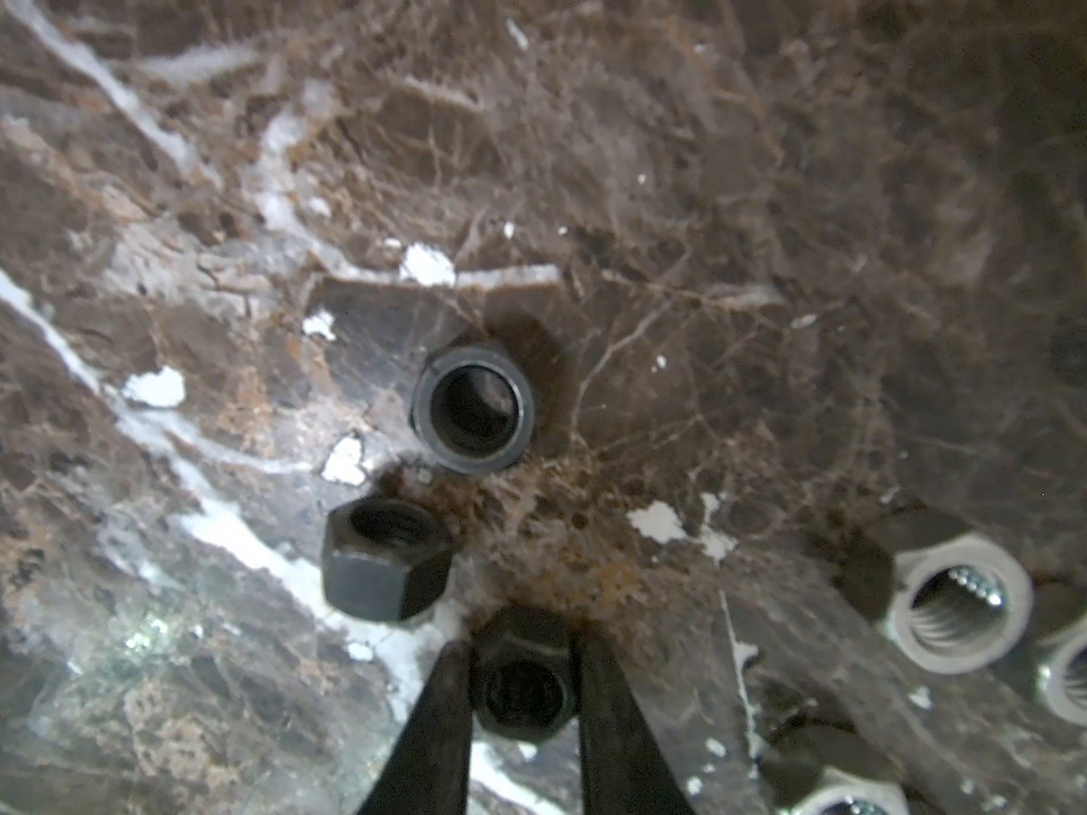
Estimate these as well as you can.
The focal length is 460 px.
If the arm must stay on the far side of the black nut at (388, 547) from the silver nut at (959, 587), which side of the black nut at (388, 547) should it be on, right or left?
left

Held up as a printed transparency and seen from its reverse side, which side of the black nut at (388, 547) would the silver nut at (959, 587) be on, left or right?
left

